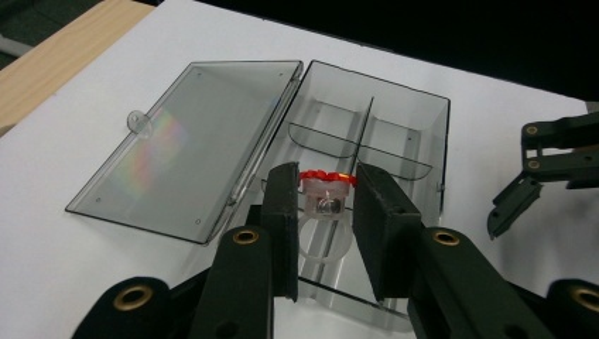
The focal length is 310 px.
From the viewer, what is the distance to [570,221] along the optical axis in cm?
25.0

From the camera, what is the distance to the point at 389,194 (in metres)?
0.085

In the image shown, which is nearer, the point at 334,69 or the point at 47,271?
the point at 47,271

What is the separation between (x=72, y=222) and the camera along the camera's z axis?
217 mm

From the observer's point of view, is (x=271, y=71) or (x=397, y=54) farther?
(x=397, y=54)

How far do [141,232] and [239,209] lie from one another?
82 millimetres

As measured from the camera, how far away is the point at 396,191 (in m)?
0.087

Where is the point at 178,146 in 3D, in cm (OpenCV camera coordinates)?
(-10.3, -2.0, 26.0)

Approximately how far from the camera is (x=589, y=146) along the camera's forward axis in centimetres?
17.3

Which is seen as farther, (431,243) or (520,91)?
(520,91)

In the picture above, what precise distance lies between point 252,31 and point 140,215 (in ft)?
0.804

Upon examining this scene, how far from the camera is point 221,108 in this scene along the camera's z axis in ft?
0.938

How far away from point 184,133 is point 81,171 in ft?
0.275

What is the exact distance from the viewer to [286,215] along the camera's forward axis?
0.248 feet

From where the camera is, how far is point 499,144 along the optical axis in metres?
0.290

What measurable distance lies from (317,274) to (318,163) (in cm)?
9.3

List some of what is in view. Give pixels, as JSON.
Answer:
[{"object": "red-topped ring", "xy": [325, 189]}]

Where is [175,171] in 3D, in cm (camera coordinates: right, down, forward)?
(-9.9, 0.1, 24.6)
